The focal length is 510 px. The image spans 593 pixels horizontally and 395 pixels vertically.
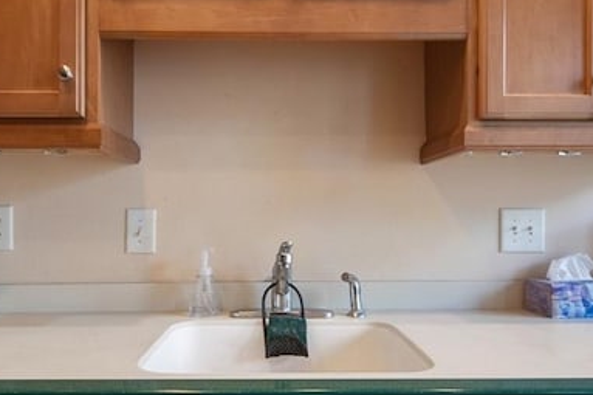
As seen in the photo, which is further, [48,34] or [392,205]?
[392,205]

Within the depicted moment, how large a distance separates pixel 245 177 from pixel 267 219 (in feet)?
0.43

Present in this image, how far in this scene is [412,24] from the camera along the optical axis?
109cm

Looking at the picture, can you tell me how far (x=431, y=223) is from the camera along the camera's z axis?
57.0 inches

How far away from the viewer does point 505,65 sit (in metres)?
1.09

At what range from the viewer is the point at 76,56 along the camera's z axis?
1.03m

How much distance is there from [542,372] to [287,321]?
58 cm

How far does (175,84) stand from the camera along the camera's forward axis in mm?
1394

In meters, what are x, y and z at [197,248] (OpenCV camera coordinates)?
(-0.28, 0.14, 1.41)

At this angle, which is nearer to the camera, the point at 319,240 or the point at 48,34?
the point at 48,34

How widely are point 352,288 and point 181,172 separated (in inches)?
22.0

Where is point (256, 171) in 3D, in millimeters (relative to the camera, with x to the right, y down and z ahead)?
(-113, -75, 1415)

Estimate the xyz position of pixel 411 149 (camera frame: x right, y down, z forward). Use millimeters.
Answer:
(319, -136, 1438)

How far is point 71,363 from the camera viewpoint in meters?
0.92

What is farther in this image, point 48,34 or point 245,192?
point 245,192

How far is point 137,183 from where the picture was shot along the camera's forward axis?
140cm

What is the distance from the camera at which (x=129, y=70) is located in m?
1.35

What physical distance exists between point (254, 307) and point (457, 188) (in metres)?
0.66

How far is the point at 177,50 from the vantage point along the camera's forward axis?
1393mm

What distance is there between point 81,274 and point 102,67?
1.98 ft

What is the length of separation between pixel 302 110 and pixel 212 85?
10.2 inches
